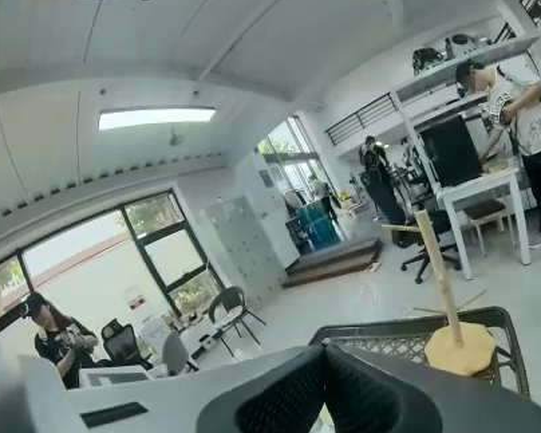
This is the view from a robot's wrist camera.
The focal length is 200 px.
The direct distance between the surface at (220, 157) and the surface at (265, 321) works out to 306 centimetres.
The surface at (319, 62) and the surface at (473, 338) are 317 centimetres apart.
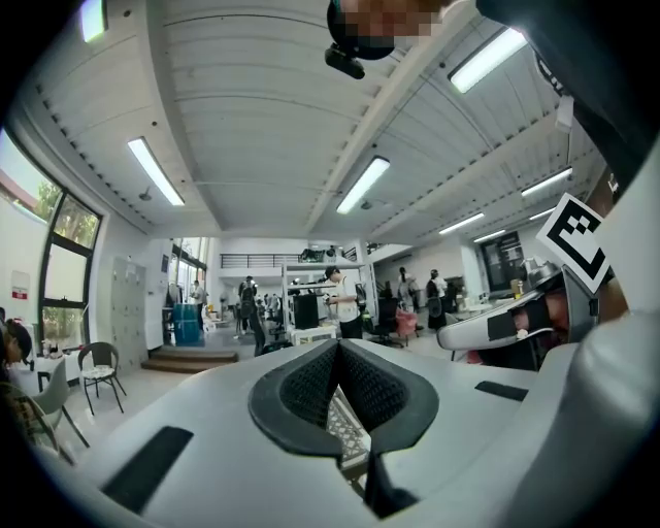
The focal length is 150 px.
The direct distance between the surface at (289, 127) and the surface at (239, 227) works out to 228 centimetres.
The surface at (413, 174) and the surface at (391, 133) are 115 centimetres apart.
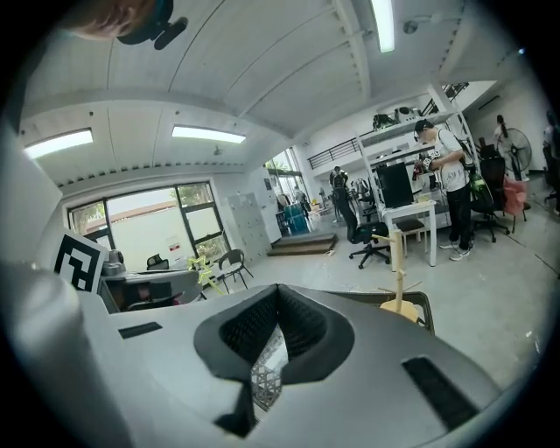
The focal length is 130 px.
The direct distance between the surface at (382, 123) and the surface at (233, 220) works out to 350 centimetres.
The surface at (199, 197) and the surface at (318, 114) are 333 centimetres apart.
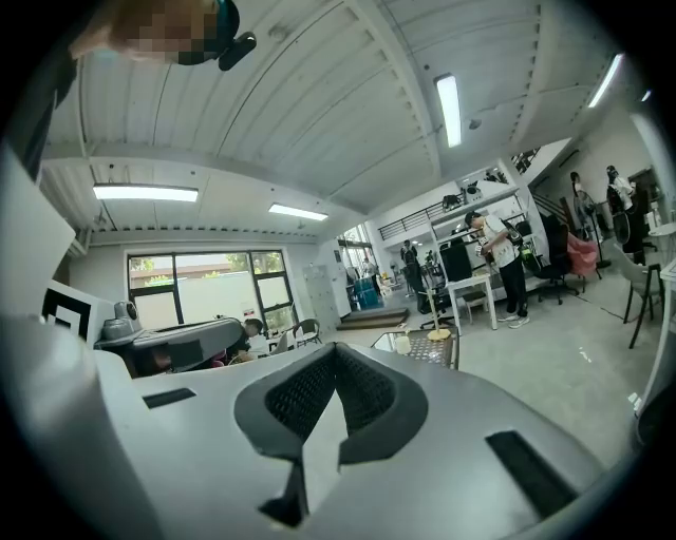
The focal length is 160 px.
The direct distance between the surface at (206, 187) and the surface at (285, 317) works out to 316 centimetres.
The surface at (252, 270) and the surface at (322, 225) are 204 centimetres apart.
